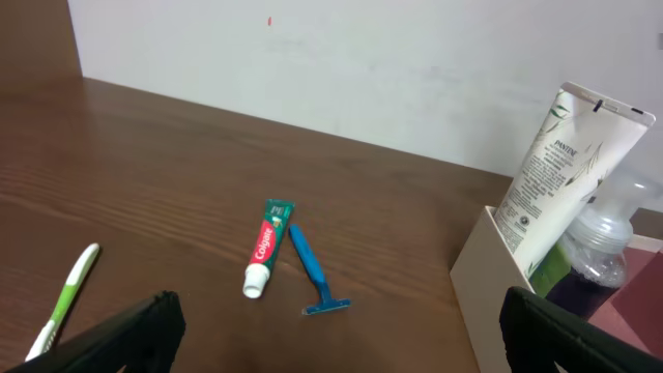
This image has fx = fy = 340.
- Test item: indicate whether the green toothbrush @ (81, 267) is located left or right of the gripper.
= left
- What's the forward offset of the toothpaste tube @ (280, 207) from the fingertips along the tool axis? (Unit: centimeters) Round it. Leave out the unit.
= 27
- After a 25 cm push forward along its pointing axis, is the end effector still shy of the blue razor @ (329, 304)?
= no
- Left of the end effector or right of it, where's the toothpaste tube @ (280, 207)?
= left
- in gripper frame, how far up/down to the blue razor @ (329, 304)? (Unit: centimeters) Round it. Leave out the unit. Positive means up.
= -15
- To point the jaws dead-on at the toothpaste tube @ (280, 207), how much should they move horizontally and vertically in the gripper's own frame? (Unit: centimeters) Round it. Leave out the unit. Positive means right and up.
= [-6, -12]
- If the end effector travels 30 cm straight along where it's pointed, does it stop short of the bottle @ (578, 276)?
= no
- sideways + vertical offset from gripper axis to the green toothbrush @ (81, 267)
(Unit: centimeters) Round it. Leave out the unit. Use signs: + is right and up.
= [-21, -11]
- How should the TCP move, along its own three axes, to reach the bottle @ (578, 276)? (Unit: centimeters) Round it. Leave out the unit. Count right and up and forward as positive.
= [19, -10, 13]
